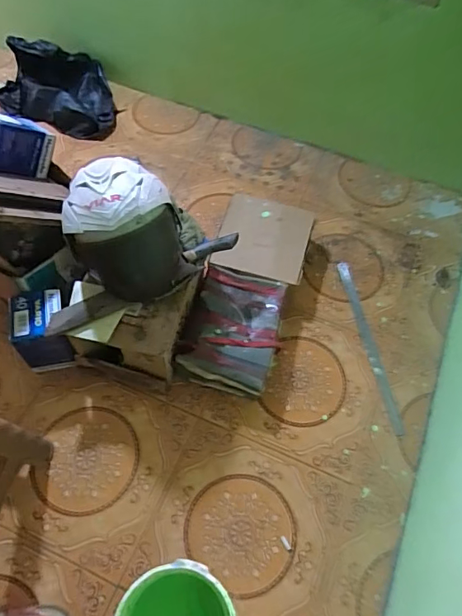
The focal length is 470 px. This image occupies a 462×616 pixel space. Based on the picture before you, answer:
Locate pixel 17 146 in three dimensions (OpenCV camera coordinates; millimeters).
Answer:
(-515, -390, 1142)

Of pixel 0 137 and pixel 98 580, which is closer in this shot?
pixel 98 580

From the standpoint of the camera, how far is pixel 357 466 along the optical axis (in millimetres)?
1149

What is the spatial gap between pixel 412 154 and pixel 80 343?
4.021 ft

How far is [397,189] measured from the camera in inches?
62.04

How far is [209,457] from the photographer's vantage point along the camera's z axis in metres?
1.141

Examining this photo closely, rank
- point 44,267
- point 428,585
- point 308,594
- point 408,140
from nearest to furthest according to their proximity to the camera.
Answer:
point 428,585 → point 308,594 → point 44,267 → point 408,140

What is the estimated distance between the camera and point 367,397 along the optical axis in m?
1.228

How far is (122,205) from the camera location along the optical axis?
35.39 inches

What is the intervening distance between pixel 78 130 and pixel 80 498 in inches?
47.46

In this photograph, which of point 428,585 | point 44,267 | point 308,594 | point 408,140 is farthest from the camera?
point 408,140

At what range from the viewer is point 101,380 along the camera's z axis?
121.3 centimetres

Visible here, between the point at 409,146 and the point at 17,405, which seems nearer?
the point at 17,405

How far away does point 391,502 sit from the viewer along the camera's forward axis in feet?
3.640

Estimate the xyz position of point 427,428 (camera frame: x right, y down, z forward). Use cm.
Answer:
(49.4, 30.1, 118.6)

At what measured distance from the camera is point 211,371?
1.134 metres

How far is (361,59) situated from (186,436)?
4.009ft

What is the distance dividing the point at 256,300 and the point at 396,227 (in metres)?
0.581

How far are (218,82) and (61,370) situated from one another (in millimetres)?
1099

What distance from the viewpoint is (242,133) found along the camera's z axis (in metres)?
1.694

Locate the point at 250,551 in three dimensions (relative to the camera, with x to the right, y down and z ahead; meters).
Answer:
(0.043, 0.535, 1.041)

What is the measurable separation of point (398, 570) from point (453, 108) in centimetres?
129.0

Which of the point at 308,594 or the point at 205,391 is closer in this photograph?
the point at 308,594
